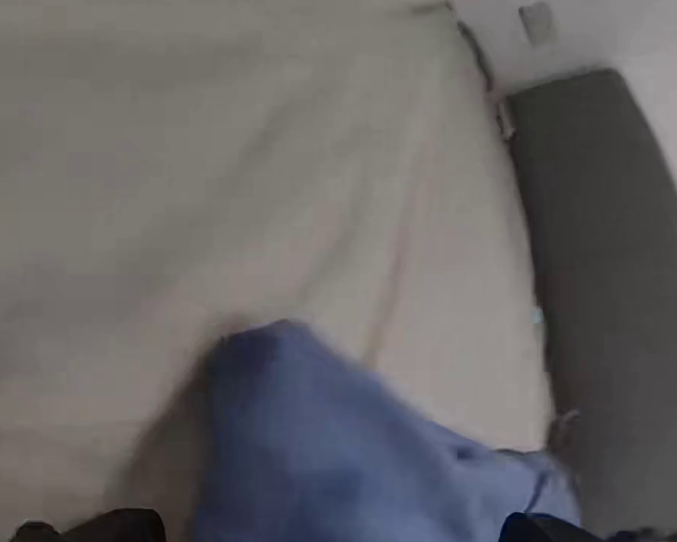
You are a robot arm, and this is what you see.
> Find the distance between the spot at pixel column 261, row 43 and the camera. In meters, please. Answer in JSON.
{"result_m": 0.204}
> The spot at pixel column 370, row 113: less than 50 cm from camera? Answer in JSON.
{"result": true}
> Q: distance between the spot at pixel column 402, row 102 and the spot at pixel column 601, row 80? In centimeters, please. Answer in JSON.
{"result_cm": 135.8}
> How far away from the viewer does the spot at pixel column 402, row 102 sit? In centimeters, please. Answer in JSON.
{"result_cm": 39.1}
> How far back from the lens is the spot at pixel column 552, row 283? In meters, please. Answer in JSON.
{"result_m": 1.117}
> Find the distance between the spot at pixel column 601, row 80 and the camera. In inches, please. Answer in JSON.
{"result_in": 50.5}
